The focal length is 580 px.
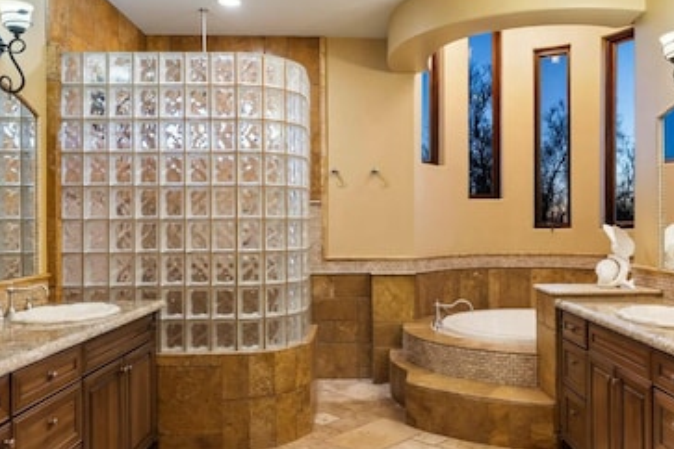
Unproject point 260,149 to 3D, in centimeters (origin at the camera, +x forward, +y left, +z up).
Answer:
(330, 42, 42)

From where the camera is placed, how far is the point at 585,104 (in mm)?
4754

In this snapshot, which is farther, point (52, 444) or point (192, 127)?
point (192, 127)

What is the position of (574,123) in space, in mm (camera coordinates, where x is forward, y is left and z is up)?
(4804, -2039, 866)

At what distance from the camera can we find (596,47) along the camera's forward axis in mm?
4683

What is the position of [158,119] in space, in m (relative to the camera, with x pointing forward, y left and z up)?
(3.29, 0.97, 0.58)

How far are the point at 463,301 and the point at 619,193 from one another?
1.57 meters

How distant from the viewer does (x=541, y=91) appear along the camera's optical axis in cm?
497

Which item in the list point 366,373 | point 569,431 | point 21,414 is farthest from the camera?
point 366,373

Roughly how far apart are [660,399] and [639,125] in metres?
1.88

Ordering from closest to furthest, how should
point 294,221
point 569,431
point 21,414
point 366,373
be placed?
point 21,414
point 569,431
point 294,221
point 366,373

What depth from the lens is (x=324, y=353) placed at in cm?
472

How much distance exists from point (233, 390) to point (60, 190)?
4.74 ft

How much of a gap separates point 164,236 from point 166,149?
48 centimetres

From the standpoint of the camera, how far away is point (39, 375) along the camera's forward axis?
2098 millimetres

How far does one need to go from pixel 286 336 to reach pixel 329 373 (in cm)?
143

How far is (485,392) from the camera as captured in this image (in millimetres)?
3331

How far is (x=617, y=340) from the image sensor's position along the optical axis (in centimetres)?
237

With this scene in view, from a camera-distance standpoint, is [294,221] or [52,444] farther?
[294,221]

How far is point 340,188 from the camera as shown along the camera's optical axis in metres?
4.72

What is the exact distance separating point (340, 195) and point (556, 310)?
2141 mm

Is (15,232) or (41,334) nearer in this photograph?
(41,334)

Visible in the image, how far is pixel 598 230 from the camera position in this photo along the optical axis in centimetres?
469
